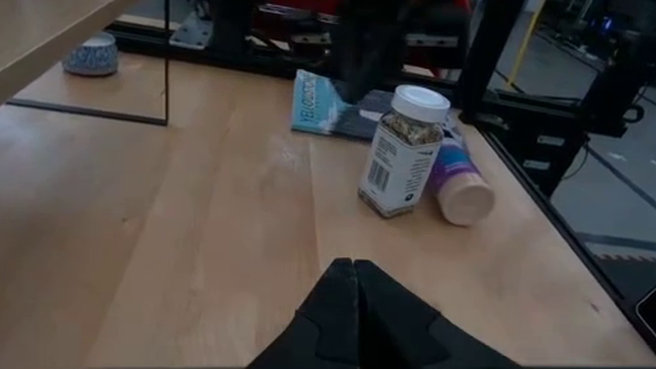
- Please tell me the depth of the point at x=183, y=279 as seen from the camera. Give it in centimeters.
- 27.6cm from the camera.
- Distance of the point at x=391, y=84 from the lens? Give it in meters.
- Looks like 0.644m.
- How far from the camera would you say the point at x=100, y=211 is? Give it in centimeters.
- 31.3cm, roughly.
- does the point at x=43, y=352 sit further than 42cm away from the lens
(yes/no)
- no
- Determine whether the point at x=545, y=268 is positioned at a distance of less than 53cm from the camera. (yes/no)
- yes
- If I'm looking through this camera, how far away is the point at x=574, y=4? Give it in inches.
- 198.9in from the camera.
